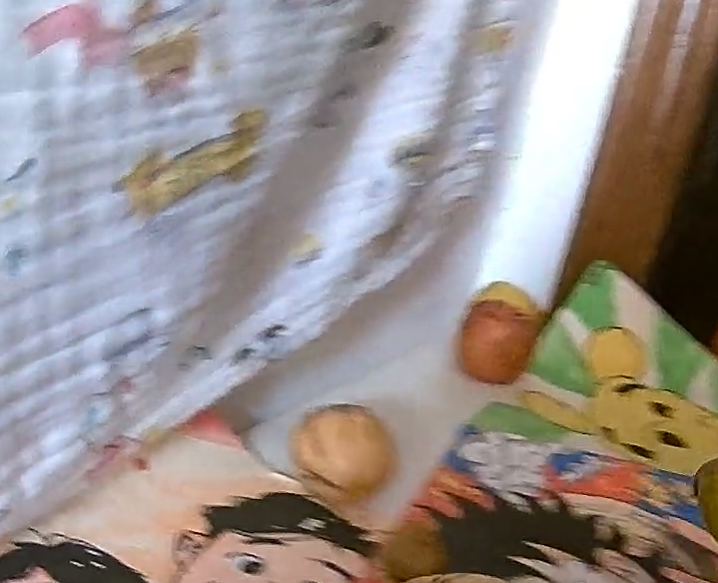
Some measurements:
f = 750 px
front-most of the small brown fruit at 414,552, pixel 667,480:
The small brown fruit at 414,552
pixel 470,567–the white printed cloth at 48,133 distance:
26.4 cm
